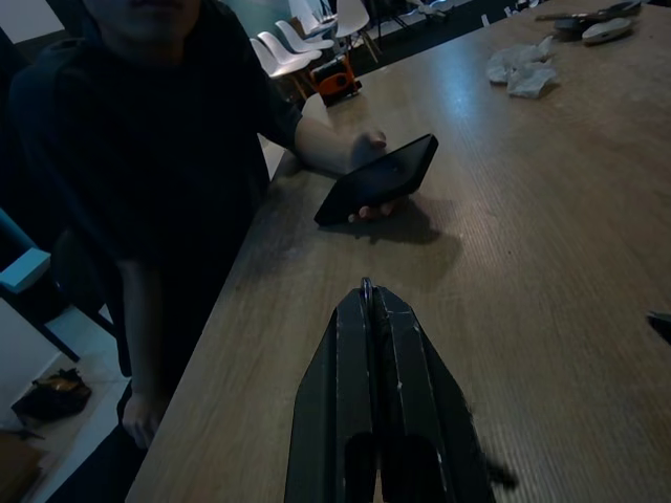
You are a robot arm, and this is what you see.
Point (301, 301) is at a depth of 40 cm.
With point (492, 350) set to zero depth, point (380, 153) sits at 21 cm.
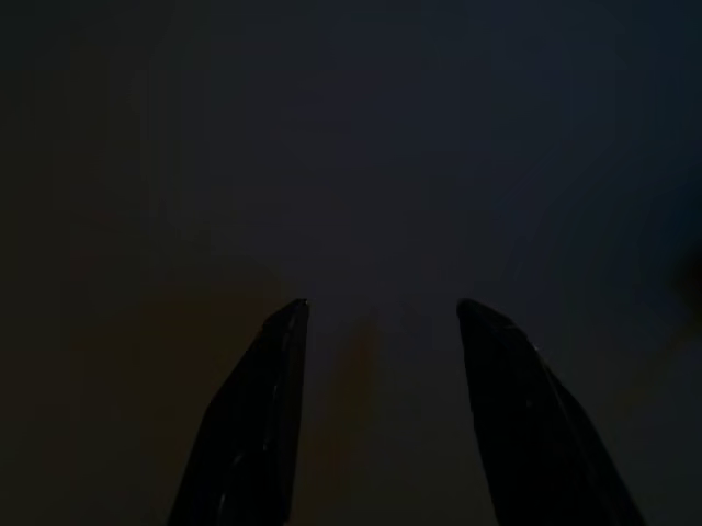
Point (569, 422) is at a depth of 7 cm.
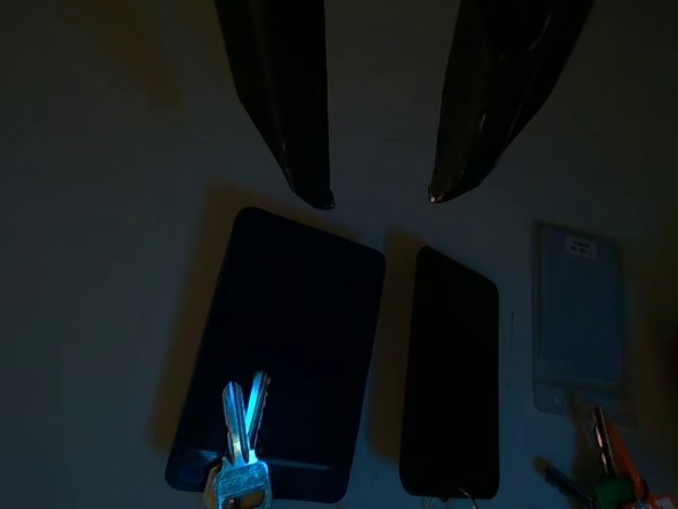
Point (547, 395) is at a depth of 22 cm.
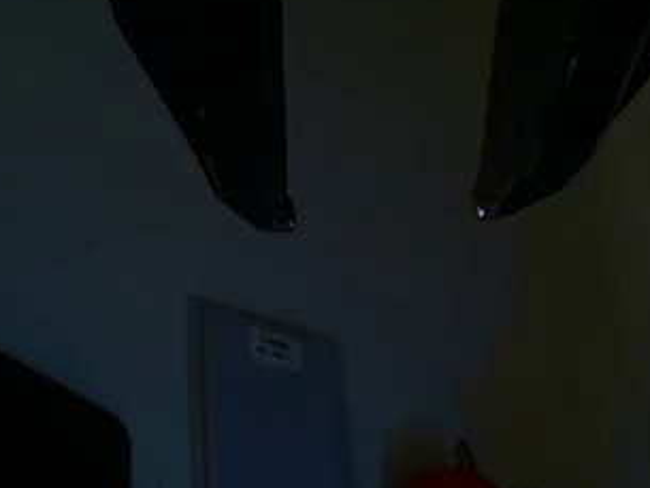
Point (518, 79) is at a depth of 9 cm.
